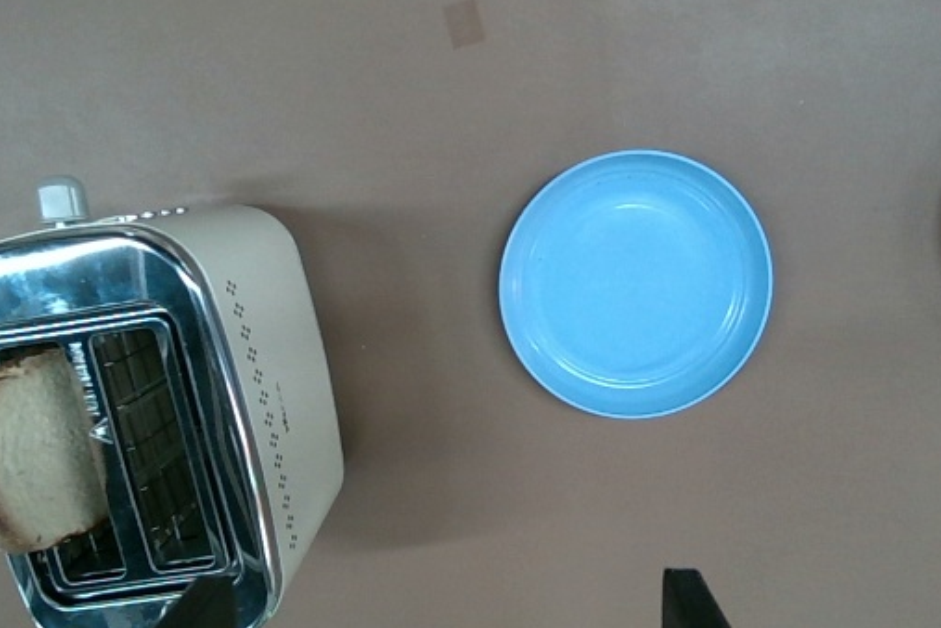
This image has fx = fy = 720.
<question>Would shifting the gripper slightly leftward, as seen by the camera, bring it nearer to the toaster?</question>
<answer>yes</answer>
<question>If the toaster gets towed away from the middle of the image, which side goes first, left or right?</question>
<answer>left</answer>
